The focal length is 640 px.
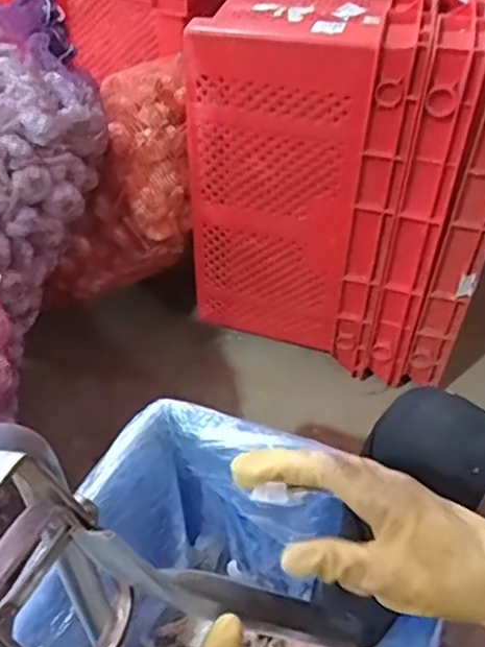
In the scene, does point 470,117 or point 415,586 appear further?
point 470,117

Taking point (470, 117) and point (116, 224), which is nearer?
point (470, 117)

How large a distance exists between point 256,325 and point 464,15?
61.8cm

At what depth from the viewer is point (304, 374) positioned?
1199mm

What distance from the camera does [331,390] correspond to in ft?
3.913

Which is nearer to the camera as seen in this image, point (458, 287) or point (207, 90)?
point (207, 90)

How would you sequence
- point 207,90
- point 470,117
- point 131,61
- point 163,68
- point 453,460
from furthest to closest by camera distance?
point 131,61 > point 163,68 > point 207,90 > point 470,117 > point 453,460

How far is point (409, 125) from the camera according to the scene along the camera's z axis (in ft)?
2.743

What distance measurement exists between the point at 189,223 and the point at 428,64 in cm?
46.4

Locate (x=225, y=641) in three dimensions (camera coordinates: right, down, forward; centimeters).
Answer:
(-0.8, 16.3, 33.5)

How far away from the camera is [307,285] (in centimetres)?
107.9

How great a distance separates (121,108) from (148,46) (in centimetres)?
58.9

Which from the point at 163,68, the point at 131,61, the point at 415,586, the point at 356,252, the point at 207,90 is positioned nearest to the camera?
the point at 415,586

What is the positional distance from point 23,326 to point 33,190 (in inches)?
8.96

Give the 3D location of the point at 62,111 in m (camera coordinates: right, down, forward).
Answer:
(-0.246, -0.290, 0.883)

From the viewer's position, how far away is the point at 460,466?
1.575ft

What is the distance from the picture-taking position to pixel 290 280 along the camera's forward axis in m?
1.081

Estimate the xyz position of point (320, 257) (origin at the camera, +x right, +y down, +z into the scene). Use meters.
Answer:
(0.125, -0.106, 1.025)

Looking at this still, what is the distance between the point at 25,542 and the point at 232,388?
2.933ft

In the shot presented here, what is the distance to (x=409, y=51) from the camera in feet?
2.512

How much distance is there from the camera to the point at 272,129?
35.45 inches

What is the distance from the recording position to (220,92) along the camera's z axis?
0.878m

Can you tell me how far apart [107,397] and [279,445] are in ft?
1.648
